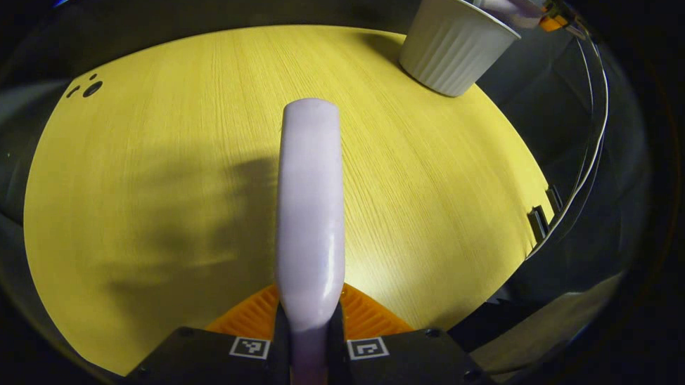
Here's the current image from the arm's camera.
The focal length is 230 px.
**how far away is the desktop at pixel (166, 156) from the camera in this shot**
about 18.4cm

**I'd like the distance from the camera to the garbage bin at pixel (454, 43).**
about 24.3cm

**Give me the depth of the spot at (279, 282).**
about 10.0cm

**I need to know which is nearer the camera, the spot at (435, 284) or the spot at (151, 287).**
the spot at (151, 287)

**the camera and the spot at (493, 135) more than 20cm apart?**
yes

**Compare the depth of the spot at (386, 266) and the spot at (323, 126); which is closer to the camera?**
the spot at (323, 126)

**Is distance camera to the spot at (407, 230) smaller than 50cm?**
yes

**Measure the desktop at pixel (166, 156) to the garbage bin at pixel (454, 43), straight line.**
about 43.3cm

